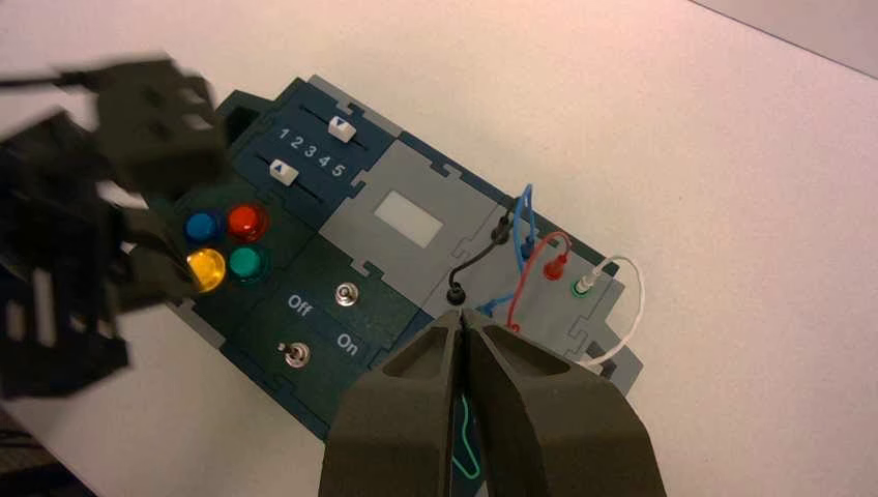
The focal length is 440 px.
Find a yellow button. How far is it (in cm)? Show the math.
Location: (205, 267)
Opposite edges: (200, 248), (216, 288)
Apparent size = √((216 - 200)² + (288 - 248)²) = 43 px
True size ≈ 3.2 cm
Distance = focal length × true size / apparent size = 440 × 3.2 / 43 = 32.7 cm
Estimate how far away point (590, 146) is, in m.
0.447
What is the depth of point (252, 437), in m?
0.374
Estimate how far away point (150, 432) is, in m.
0.378
